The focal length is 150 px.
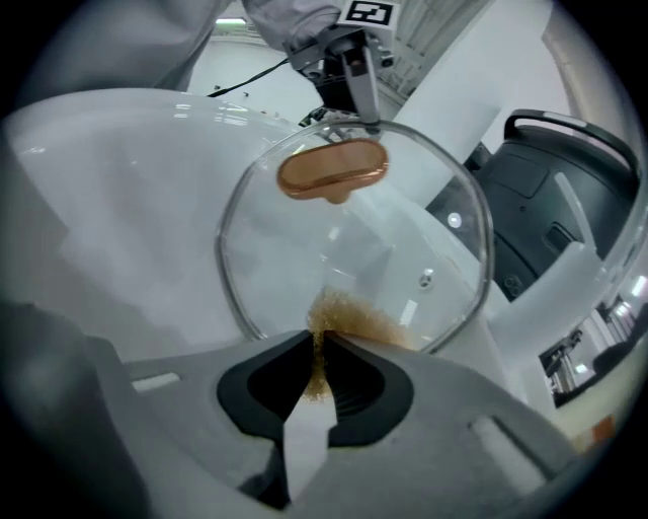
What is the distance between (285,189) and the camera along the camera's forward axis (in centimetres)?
9.4

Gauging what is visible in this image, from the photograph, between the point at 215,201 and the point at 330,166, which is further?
the point at 215,201

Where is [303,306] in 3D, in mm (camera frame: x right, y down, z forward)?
(-24, 70, 199)

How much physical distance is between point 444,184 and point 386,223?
1.089 feet

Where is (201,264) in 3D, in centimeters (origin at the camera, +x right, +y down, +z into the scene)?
(-12.9, 1.0, 14.1)

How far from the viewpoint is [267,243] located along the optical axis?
212 millimetres

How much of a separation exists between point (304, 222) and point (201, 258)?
6.11 inches

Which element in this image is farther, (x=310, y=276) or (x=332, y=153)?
(x=310, y=276)

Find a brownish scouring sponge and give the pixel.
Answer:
(349, 317)

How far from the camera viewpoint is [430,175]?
403 millimetres

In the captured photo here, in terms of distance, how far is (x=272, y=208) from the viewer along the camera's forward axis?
229 mm

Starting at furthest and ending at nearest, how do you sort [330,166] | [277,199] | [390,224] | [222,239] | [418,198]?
[418,198]
[390,224]
[277,199]
[222,239]
[330,166]

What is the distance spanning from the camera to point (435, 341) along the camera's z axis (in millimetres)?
111

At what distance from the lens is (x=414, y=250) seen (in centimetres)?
21.0

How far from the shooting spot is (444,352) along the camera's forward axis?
0.098 m

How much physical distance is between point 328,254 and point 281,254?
0.080m

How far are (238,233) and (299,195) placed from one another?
13.5cm

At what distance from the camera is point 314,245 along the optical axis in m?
0.254
